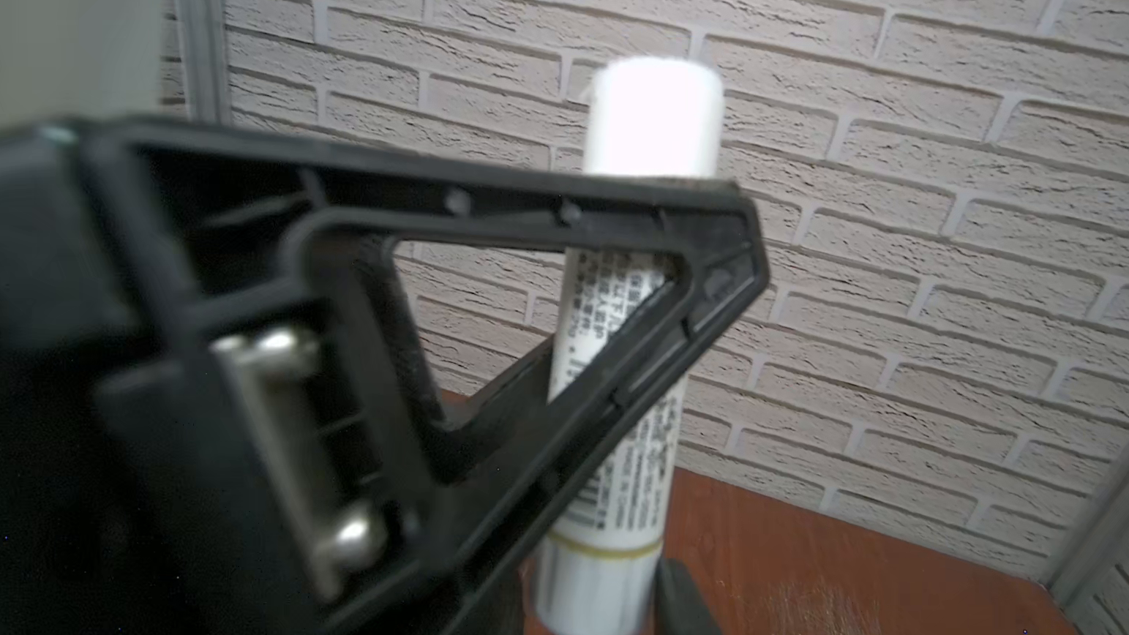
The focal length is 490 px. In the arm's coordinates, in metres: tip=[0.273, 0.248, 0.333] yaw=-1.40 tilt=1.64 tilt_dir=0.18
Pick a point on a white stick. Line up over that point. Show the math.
White stick: pixel (650, 123)
Spot straight below the gripper: (581, 589)
Offset right in the image ≈ -0.001 m
Offset up in the image ≈ 0.015 m
Image right, in the arm's axes = (cos(yaw), sin(yaw)) = (cos(-1.40), sin(-1.40)) = (0.170, -0.985)
Image up, in the arm's axes = (-sin(yaw), cos(yaw)) = (0.985, 0.170)
Move = offset right × image right + offset up × image up = -0.001 × (0.170, -0.985) + 0.015 × (0.985, 0.170) = (0.015, 0.004) m
Target = tip + move = (0.273, 0.248) + (0.015, 0.004) = (0.288, 0.252) m
Length of the move = √(0.015² + 0.004²) = 0.016 m
Lined up to begin with (within 0.02 m)? 0.016 < 0.02, so yes
